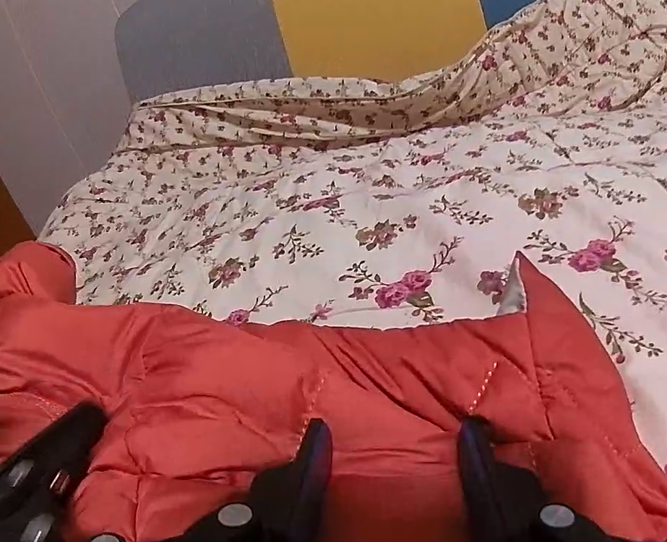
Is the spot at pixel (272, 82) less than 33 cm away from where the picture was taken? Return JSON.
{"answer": false}

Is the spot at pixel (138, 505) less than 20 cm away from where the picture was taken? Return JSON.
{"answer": true}

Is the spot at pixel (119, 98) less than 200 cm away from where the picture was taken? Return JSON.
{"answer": true}

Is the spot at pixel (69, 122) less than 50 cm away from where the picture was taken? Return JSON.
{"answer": false}

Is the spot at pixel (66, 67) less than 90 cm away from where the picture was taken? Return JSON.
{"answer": false}

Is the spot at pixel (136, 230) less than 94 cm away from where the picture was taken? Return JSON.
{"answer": true}

